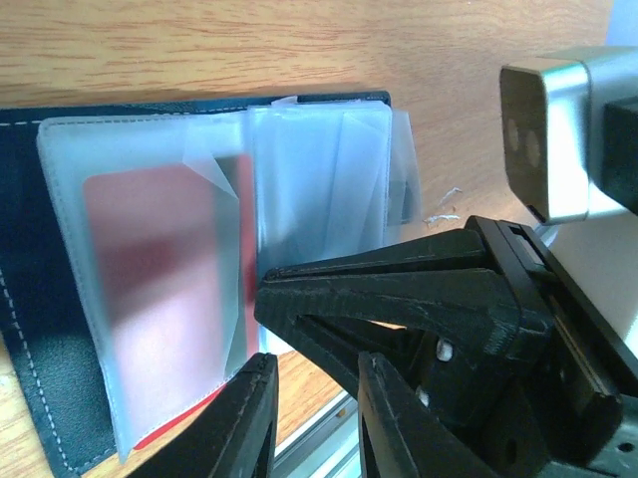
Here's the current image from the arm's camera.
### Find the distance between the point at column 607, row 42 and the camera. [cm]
45.0 centimetres

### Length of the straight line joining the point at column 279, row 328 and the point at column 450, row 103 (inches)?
6.6 inches

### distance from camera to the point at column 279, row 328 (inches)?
5.4 inches

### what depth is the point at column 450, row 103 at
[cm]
22.6 centimetres

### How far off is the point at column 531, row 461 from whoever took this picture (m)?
0.094 metres

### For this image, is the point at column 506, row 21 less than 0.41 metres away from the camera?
Yes

